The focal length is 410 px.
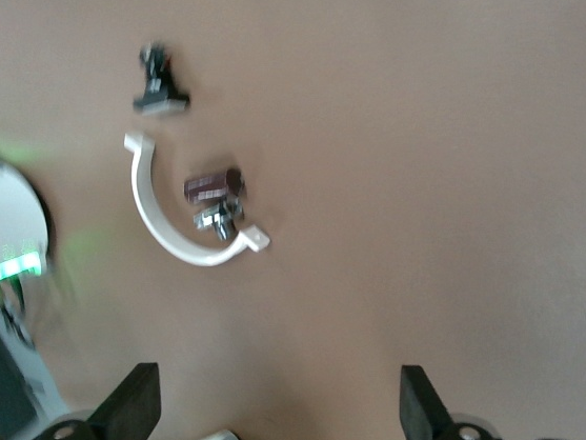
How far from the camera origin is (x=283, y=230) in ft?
1.406

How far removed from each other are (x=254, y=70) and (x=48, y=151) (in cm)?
34.2

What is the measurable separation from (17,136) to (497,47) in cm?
60.0

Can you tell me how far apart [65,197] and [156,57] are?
0.901ft

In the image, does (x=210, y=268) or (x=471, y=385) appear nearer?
(x=471, y=385)

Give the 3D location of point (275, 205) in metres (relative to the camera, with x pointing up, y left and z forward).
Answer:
(0.014, 0.018, 0.423)

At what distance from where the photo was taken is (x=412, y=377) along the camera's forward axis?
13.4 centimetres

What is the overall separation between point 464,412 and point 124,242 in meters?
0.458

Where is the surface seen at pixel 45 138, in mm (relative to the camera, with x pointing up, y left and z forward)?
(108, 328, 551)

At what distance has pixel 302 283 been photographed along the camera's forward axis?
441 mm

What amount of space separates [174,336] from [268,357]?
15.4 cm

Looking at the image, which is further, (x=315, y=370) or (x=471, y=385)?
(x=315, y=370)

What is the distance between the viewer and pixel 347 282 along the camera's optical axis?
1.361ft

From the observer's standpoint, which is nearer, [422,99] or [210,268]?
[422,99]

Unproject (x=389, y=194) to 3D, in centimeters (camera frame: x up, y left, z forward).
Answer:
(2.3, -8.7, 36.5)

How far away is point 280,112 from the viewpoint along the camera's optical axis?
38.6cm

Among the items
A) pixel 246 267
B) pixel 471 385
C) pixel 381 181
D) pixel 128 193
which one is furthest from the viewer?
pixel 128 193

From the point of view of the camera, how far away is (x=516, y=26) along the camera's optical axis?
283mm

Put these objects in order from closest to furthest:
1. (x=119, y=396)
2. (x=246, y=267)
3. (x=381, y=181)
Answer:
(x=119, y=396) → (x=381, y=181) → (x=246, y=267)

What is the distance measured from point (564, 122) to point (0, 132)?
68.2 centimetres

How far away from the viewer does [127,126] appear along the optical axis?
0.478m

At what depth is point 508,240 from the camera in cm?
33.1

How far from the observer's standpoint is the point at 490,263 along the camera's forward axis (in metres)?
0.344
